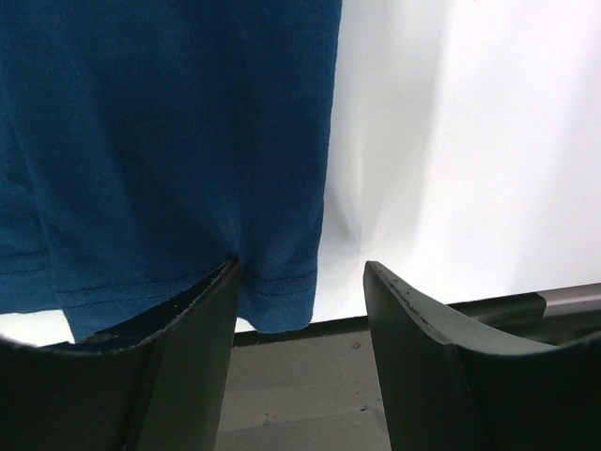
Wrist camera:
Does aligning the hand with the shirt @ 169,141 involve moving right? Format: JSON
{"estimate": false}
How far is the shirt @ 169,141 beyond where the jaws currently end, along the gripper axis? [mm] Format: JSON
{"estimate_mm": 19}
